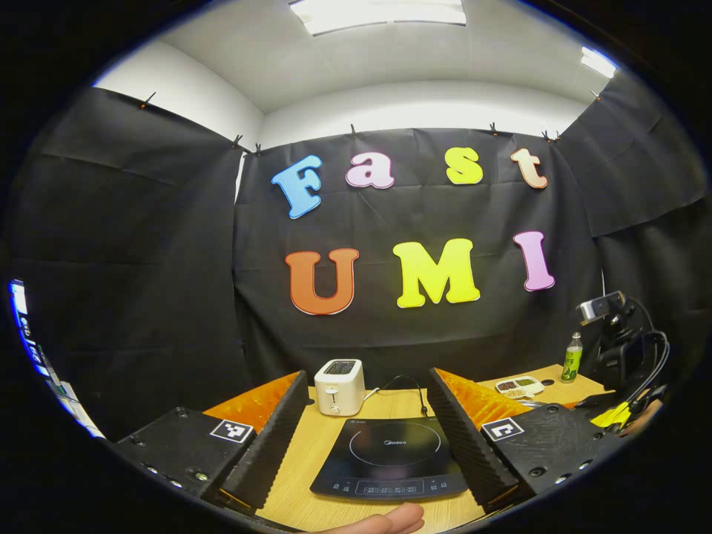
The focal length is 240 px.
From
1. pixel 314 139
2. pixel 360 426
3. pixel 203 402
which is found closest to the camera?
pixel 360 426

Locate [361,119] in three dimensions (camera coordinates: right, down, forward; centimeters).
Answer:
(1.9, -122.6, 142.7)

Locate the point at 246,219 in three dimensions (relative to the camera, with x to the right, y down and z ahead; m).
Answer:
(-0.546, -0.265, 1.070)

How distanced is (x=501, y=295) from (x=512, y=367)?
349mm

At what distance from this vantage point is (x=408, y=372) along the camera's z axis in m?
0.826

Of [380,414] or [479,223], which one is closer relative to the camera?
[380,414]

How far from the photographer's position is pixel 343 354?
34.67 inches

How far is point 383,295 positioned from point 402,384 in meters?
0.419

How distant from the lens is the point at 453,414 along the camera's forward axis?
0.084m

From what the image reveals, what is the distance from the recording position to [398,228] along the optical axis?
3.197ft

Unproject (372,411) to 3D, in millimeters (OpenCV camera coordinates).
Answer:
(42, 497, 596)

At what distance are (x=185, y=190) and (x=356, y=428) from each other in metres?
1.203

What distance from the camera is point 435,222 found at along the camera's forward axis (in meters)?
0.955

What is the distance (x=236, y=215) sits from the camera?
1.086 metres

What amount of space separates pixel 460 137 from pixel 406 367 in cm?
129.6

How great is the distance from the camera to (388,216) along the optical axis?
987 mm

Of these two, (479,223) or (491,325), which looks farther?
(479,223)

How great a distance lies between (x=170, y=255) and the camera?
730 mm

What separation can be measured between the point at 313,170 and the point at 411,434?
123.9 centimetres

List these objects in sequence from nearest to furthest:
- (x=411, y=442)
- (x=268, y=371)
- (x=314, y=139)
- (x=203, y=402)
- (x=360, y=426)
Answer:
(x=411, y=442)
(x=360, y=426)
(x=203, y=402)
(x=268, y=371)
(x=314, y=139)

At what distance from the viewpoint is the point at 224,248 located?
0.979 meters

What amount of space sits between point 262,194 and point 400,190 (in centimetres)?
68.0
